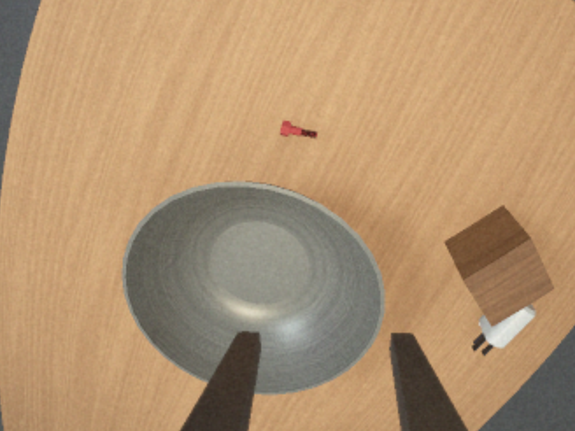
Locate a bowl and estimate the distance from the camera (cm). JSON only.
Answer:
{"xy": [253, 282], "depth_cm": 35.0}

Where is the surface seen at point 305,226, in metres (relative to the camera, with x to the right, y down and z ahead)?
(0.013, 0.008, 0.319)

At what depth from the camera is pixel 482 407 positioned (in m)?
0.412

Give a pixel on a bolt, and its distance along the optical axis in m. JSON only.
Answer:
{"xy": [295, 130], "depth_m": 0.289}

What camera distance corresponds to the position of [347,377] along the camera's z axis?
0.397 m

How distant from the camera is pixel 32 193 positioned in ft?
1.116

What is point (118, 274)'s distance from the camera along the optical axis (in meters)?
0.366

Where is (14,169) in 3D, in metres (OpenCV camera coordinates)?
(-0.237, -0.032, 0.332)

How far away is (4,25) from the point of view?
39.48 inches

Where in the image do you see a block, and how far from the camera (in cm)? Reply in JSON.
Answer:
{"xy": [498, 265], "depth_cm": 27.0}

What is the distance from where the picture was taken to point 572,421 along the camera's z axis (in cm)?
154.4

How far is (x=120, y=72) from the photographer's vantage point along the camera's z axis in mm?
289

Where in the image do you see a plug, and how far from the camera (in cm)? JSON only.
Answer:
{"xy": [502, 330], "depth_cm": 32.0}

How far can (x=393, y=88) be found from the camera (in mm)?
278
